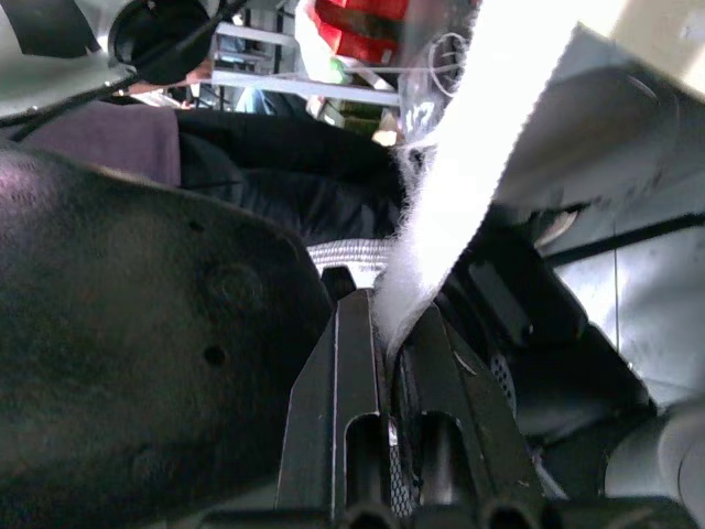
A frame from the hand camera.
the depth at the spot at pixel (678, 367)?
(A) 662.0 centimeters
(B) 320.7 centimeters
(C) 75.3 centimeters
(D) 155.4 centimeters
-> (C) 75.3 centimeters
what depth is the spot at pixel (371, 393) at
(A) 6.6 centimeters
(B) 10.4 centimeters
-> (A) 6.6 centimeters
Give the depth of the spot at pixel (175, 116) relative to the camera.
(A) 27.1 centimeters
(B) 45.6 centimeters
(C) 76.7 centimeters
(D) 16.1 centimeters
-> (C) 76.7 centimeters
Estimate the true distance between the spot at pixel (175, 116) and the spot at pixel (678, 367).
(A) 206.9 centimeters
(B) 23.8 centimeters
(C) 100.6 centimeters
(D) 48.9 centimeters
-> (C) 100.6 centimeters
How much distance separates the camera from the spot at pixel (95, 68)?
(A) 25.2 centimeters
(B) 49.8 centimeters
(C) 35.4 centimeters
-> (A) 25.2 centimeters
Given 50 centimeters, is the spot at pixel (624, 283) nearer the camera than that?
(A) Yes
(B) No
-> (B) No
